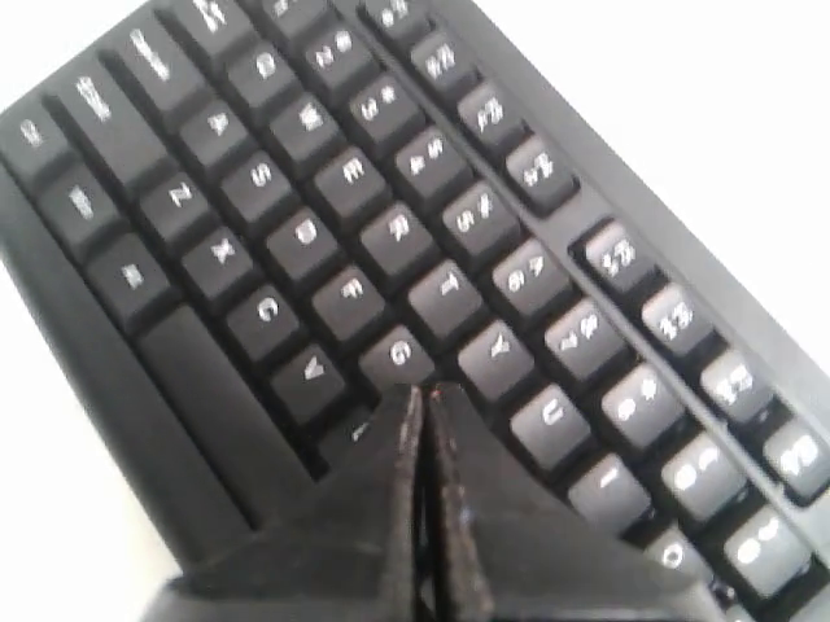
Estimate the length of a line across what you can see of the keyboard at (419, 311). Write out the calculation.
True size: about 18.2 cm
Opposite edges: (33, 311), (763, 311)
Apparent size = 763 - 33 = 730 px
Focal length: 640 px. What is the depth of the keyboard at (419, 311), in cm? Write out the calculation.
Depth = focal length * true size / apparent size = 640 * 18.2 / 730 = 16.0 cm
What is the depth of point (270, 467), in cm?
15.1
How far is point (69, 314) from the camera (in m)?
0.165
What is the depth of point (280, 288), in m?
0.160
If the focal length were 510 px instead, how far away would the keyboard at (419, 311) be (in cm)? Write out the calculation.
Depth = focal length * true size / apparent size = 510 * 18.2 / 730 = 12.7 cm
